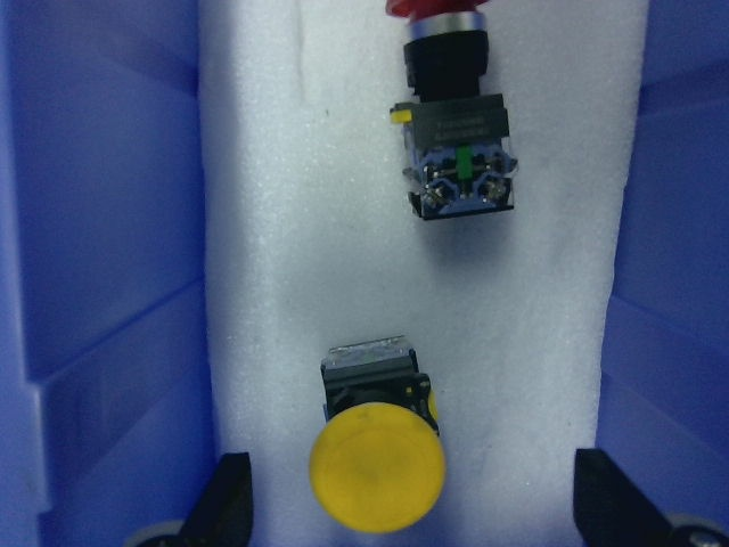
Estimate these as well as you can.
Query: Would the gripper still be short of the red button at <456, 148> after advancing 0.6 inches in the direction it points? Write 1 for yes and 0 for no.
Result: 1
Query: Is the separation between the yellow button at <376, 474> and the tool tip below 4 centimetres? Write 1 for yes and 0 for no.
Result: 1
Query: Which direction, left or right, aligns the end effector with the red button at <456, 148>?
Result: Right
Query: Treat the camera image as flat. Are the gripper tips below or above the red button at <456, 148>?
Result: Below
